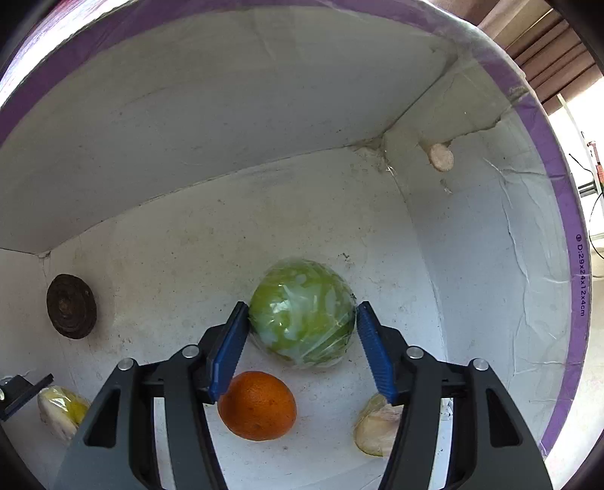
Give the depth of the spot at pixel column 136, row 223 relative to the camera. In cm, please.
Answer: 11.6 cm from the camera.
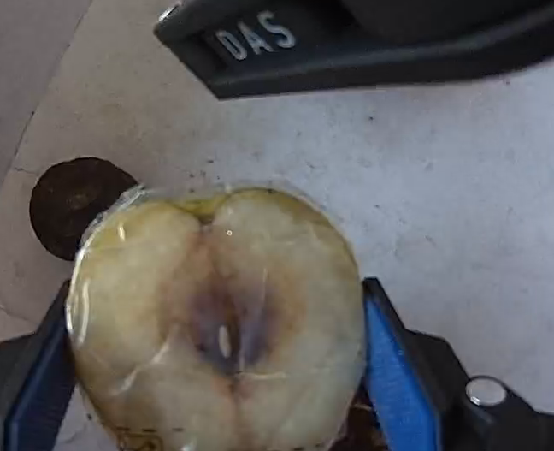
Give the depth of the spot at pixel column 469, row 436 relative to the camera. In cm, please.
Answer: 7.5 cm from the camera.
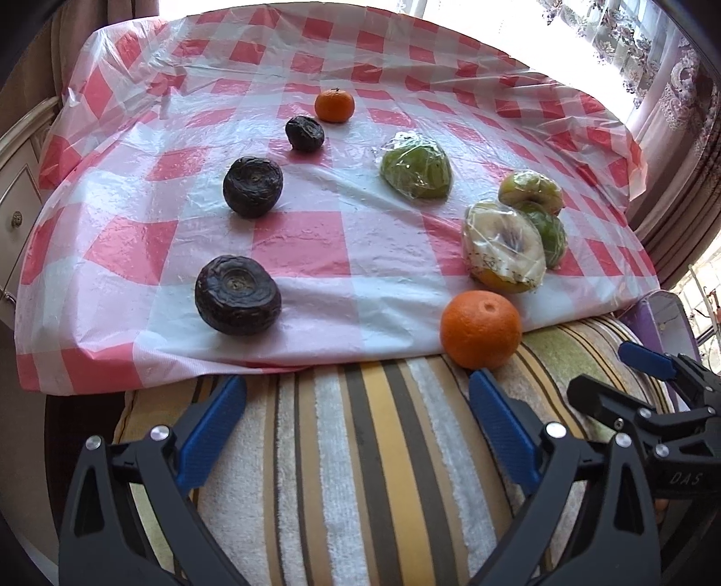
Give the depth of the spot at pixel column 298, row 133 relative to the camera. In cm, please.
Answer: 19.4 cm from the camera.
